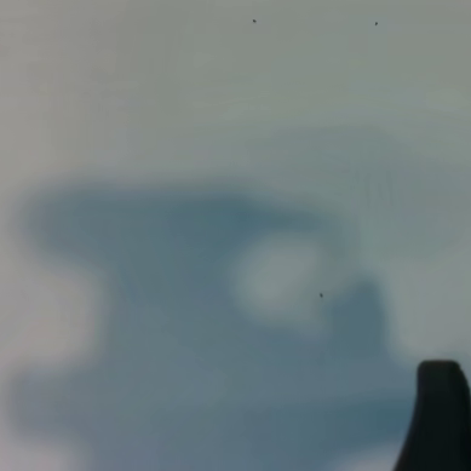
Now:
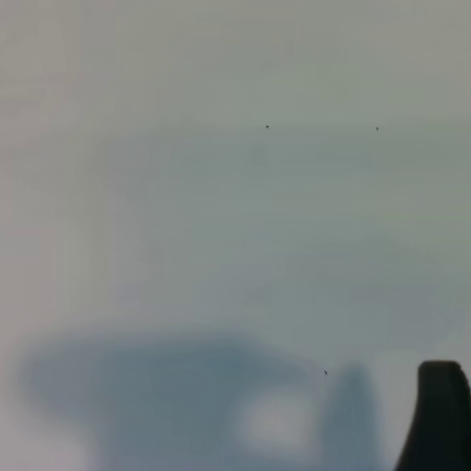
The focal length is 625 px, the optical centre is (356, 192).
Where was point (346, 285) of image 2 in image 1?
[344, 226]
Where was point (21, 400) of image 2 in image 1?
[6, 346]
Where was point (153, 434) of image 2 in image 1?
[144, 381]
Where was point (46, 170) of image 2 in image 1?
[15, 96]
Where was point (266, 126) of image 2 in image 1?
[256, 47]
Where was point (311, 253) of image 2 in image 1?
[307, 192]
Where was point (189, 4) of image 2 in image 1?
out of view
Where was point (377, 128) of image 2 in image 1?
[378, 51]
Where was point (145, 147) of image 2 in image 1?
[123, 70]
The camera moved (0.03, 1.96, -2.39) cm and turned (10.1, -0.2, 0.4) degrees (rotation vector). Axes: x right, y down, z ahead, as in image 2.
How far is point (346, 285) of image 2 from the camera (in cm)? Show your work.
In image 1: (344, 226)
Lens distortion: small
Corrected for the turn = (344, 226) rotated by (-10.1, 0.2, -0.4) degrees = (347, 339)
Disparity in y = 339 - 285 = 54 px
Pixels from centre = 339 - 192 = 147 px
Depth = (focal length * move down - pixels from centre * move ahead) / disparity = (625 * 1.96 - 147 * (-2.39)) / 54 = (1225 - (-351.33)) / 54 = 1576.33 / 54 = 29.2 cm
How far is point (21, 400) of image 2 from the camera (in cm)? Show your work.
In image 1: (6, 346)
Lens distortion: small
Corrected for the turn = (6, 346) rotated by (-10.1, 0.2, -0.4) degrees = (-11, 472)
Disparity in y = 472 - 400 = 72 px
Pixels from centre = 472 - 192 = 280 px
Depth = (focal length * move down - pixels from centre * move ahead) / disparity = (625 * 1.96 - 280 * (-2.39)) / 72 = (1225 - (-669.2)) / 72 = 1894.2 / 72 = 26.3 cm
